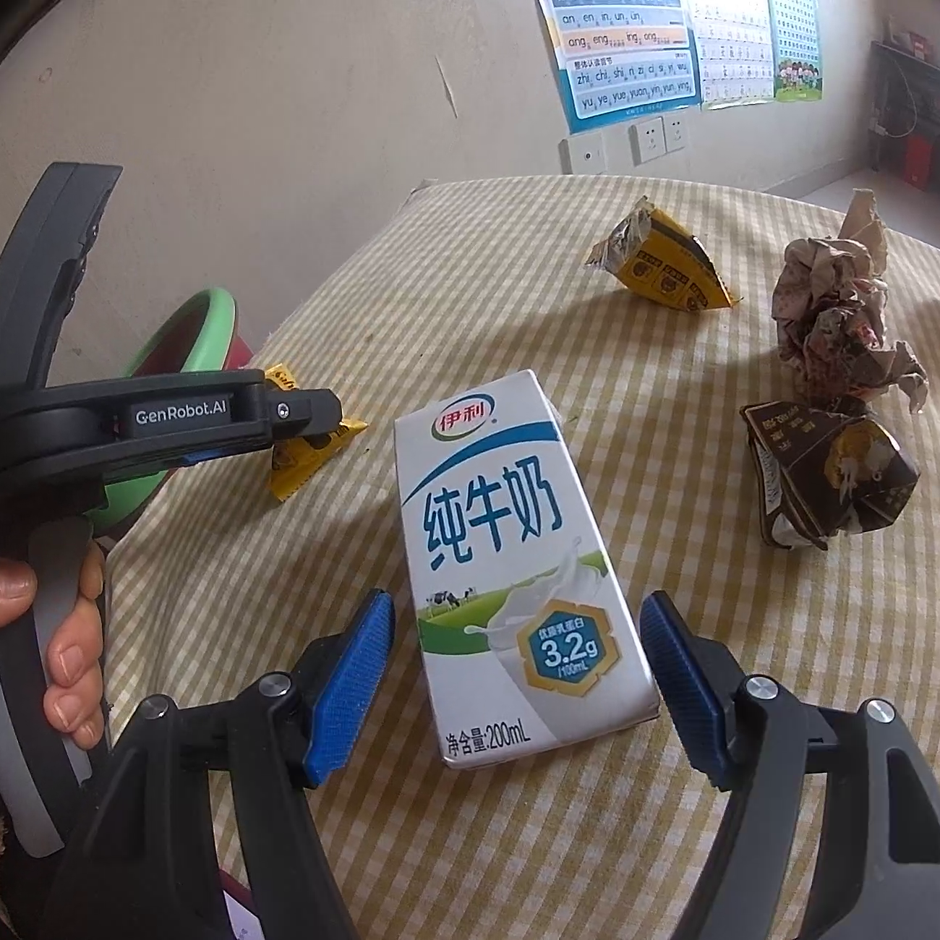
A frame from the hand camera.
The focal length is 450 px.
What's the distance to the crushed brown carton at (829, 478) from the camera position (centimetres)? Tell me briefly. 10 cm or so.
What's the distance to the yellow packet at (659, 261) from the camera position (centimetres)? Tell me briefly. 18 cm or so.
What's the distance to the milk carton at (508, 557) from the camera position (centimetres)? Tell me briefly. 11 cm or so.
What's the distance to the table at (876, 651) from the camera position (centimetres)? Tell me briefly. 10 cm or so.
